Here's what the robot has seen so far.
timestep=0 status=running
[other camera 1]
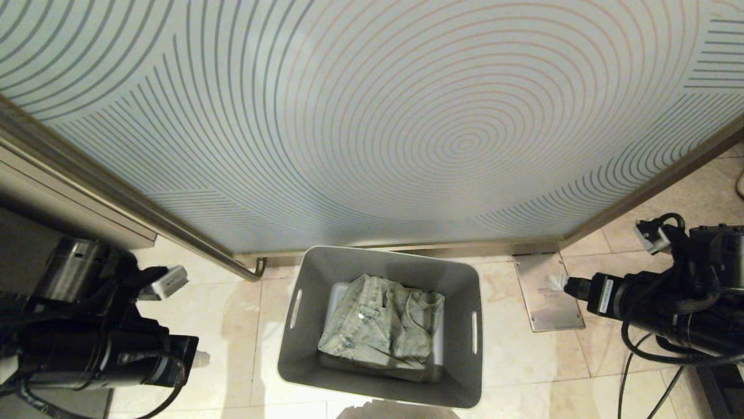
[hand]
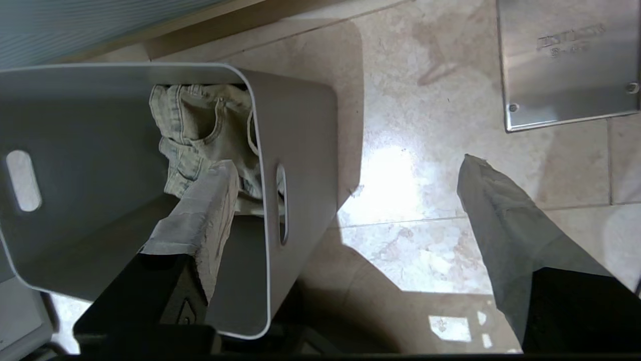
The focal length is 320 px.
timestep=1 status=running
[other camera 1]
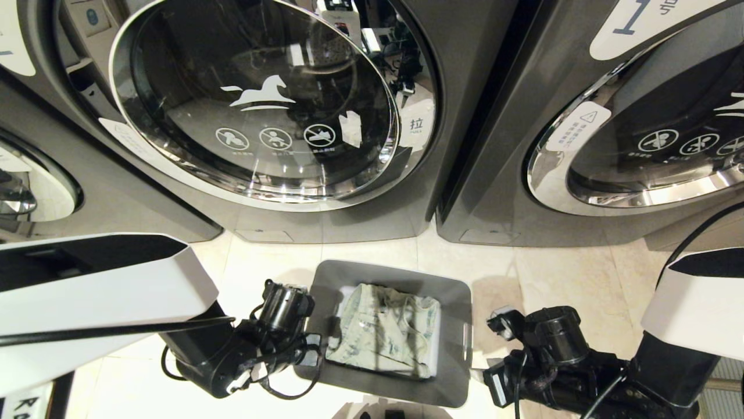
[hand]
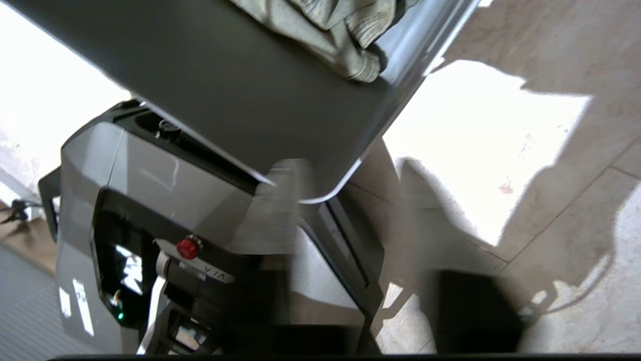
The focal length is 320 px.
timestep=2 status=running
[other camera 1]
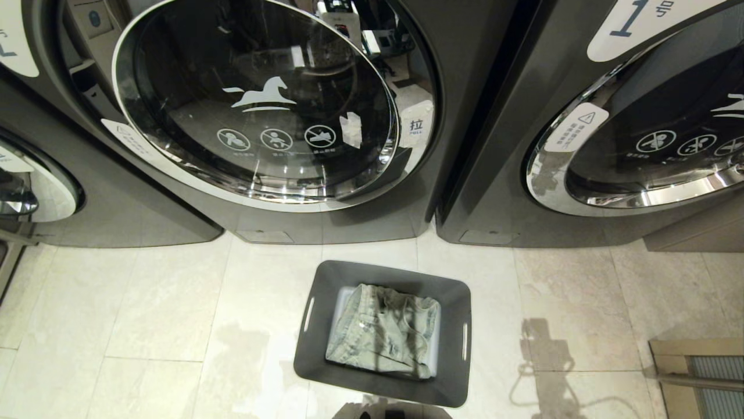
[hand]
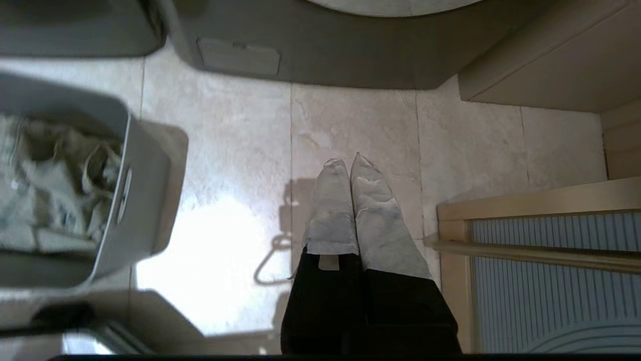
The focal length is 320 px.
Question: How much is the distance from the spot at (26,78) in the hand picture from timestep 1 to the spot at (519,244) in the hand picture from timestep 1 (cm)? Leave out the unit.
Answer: 108.7

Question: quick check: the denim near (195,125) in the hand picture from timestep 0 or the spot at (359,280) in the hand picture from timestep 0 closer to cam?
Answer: denim near (195,125) in the hand picture from timestep 0

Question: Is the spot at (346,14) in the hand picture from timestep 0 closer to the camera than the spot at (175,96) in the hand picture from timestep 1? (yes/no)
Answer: No

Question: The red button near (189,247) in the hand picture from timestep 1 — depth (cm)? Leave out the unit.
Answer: 37.0

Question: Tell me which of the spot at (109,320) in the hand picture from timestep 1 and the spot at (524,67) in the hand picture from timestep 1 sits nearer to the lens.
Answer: spot at (524,67) in the hand picture from timestep 1

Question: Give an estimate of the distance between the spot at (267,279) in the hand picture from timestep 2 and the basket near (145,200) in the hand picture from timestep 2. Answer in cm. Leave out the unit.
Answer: 28.3

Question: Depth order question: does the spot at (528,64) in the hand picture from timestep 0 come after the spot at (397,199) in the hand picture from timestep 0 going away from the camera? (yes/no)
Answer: No

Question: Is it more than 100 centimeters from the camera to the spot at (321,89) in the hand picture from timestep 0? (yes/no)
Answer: No

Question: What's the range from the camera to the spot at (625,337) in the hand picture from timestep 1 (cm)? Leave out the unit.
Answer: 51.0

